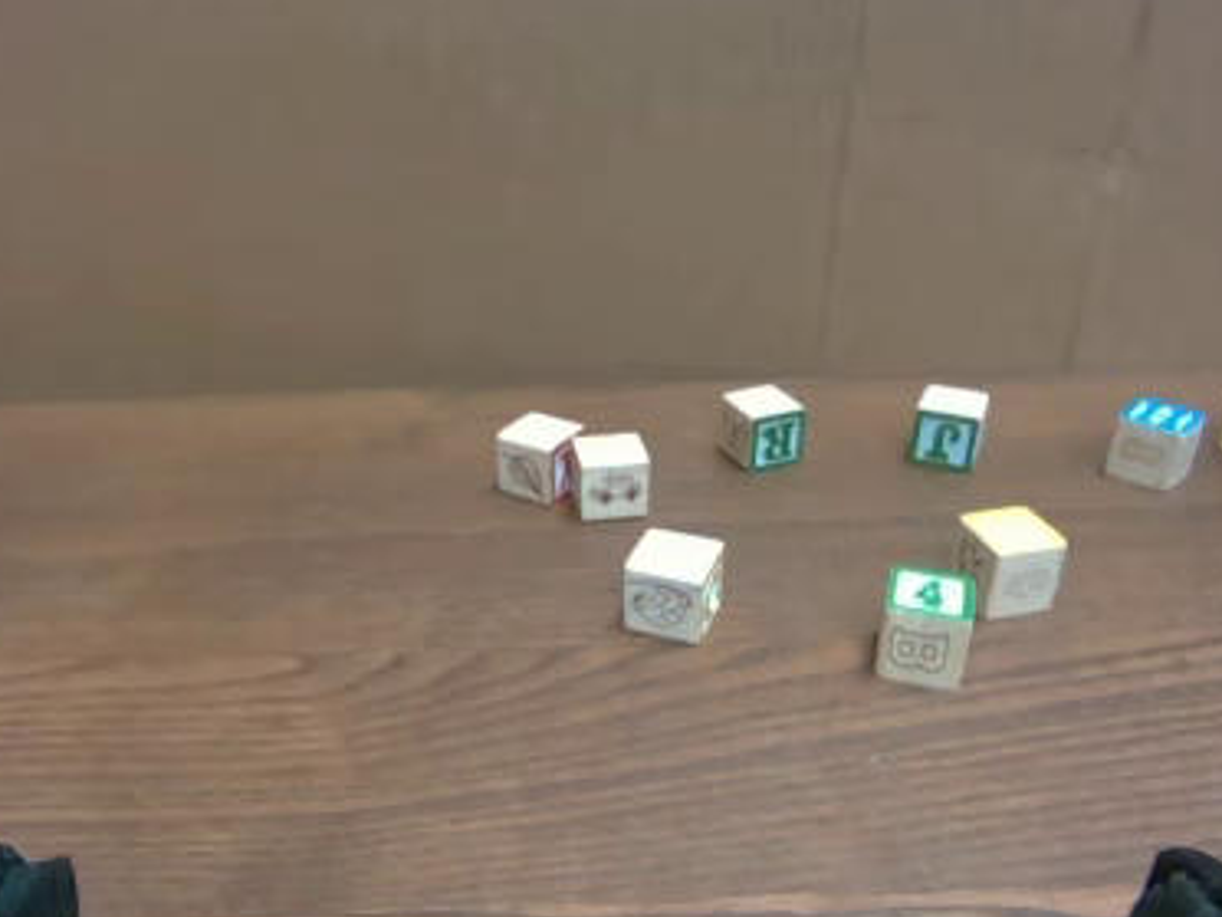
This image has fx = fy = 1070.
Q1. Is it accurate to tell a viewer of this photo that the teal-faced cube at [954, 409] sits on the right side of the pale cream cube at [675, 560]?
A1. Yes.

Q2. In a mirrored copy of this image, which would be further left, the pale cream cube at [675, 560] or the teal-faced cube at [954, 409]?
A2. The teal-faced cube.

Q3. Does a band rising from the image's bottom edge touch the teal-faced cube at [954, 409] before it touches the pale cream cube at [675, 560]?
A3. No.

Q4. If a loop walks image rows from top to bottom, which of the pale cream cube at [675, 560] or the teal-faced cube at [954, 409] does it hit last?
A4. The pale cream cube.

